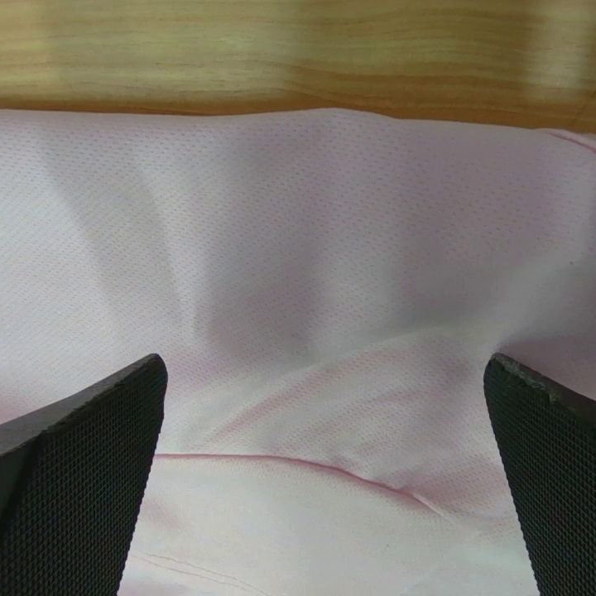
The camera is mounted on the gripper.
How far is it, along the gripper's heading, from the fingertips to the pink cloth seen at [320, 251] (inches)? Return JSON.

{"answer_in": 0.6}

